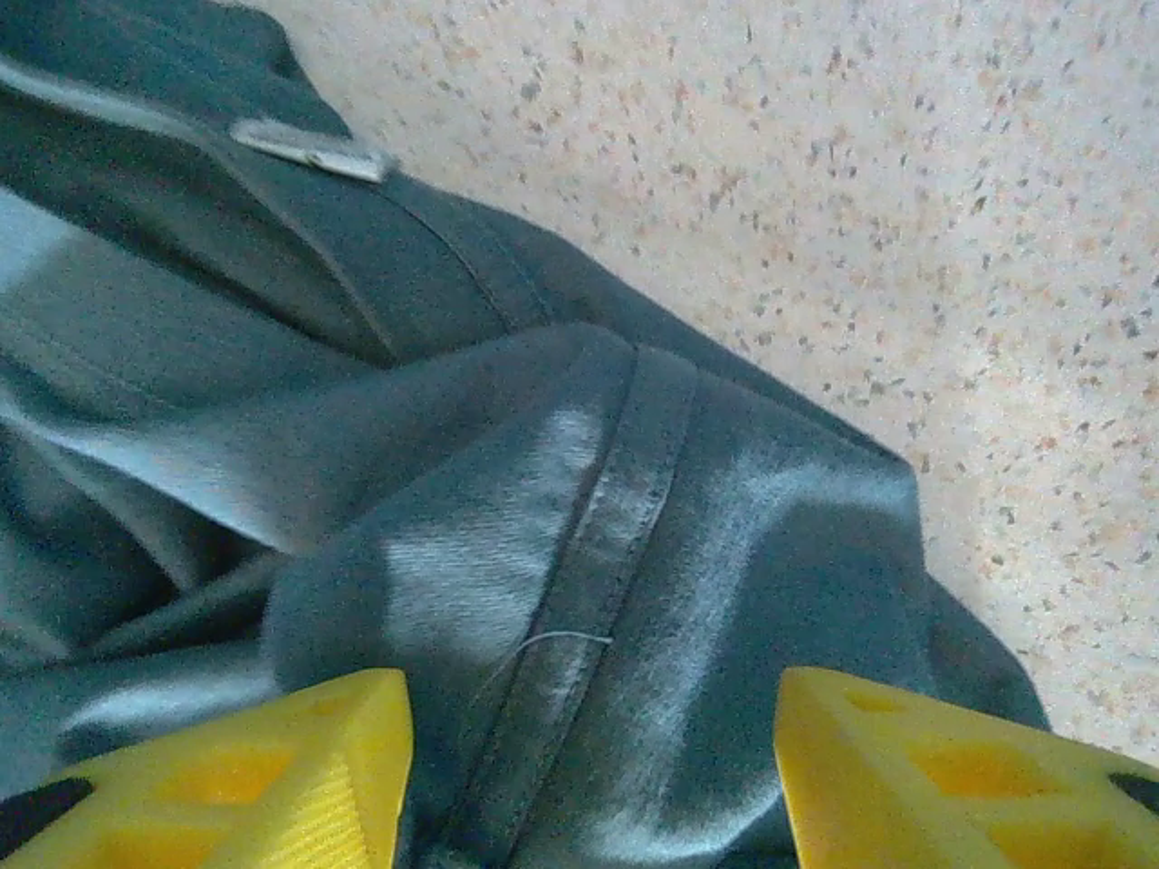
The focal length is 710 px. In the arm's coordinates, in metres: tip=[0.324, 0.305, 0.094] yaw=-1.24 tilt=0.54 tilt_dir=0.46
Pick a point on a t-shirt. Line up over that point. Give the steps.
T-shirt: at (598, 544)
Spot straight below the gripper: (597, 687)
Gap right in the image ≈ 0.000 m
Gap up in the image ≈ 0.020 m
Image right, in the arm's axes = (cos(yaw), sin(yaw)) = (cos(-1.24), sin(-1.24)) = (0.325, -0.946)
Image up, in the arm's axes = (-sin(yaw), cos(yaw)) = (0.946, 0.325)
Move = gap right × image right + gap up × image up = 0.000 × (0.325, -0.946) + 0.020 × (0.946, 0.325) = (0.019, 0.007) m
Target = tip + move = (0.324, 0.305) + (0.019, 0.007) = (0.343, 0.312) m
Length of the move = √(0.019² + 0.007²) = 0.02025 m
Lined up before moving (within 0.02 m)? 0.02025 ≥ 0.02, so no
